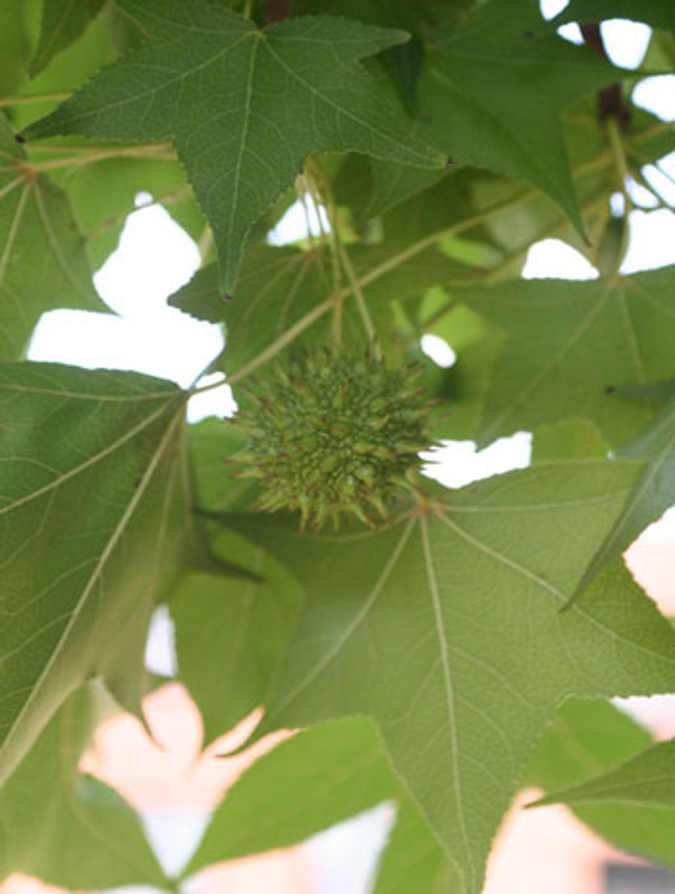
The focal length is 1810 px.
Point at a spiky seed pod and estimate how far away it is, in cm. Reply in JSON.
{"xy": [334, 436], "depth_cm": 30.8}
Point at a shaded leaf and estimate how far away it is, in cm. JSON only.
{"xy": [305, 297], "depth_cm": 33.4}
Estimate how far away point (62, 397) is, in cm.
30.0
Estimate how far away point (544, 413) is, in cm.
34.2
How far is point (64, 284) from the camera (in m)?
0.332
